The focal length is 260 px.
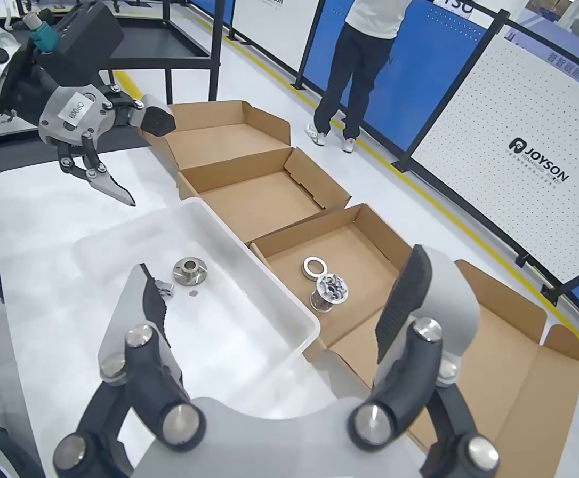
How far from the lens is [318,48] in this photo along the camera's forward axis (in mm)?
2261

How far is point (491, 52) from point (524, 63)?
0.196 m

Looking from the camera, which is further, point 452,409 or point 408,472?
point 452,409

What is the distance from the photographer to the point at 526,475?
0.806 feet

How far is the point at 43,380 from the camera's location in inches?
11.71

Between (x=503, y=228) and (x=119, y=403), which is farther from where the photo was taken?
(x=503, y=228)

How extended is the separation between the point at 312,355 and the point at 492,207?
1.913m

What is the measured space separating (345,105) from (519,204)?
1534 mm

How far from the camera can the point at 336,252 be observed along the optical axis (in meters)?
0.550

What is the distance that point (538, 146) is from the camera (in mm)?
1420

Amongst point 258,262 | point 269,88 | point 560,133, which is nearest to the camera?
point 258,262

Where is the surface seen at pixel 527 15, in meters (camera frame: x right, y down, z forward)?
(1.987, -1.862, 1.881)

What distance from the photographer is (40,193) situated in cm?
45.7

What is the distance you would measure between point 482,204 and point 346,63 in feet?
4.300

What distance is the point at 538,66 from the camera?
4.207 feet

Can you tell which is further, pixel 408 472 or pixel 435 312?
pixel 435 312

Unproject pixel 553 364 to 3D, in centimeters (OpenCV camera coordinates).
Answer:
(40.6, 19.4, 37.0)

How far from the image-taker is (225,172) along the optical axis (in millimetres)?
584

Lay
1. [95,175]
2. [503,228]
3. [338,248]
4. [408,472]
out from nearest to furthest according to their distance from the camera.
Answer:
[408,472]
[95,175]
[338,248]
[503,228]

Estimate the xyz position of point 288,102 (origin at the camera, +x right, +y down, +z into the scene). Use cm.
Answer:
(-2.2, -121.5, 229.2)

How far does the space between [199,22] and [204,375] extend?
434.4 cm

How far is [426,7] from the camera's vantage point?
156.4cm

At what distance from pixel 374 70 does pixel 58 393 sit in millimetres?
1954
